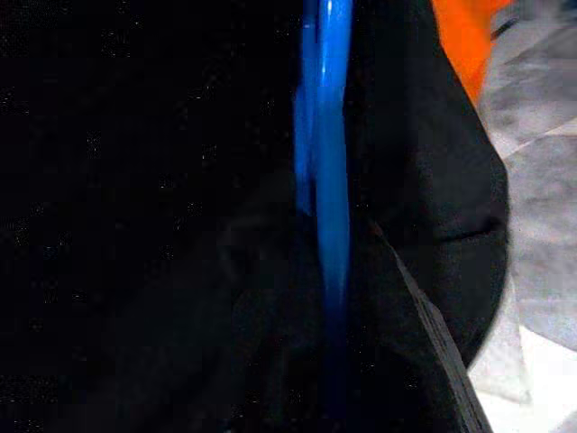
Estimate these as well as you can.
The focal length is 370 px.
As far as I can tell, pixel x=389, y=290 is 6 centimeters from the camera.
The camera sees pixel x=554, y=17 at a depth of 97 centimeters.
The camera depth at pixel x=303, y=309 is 6 centimeters.
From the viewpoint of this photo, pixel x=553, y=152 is 82 centimeters away.
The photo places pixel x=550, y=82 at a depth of 90 centimeters.
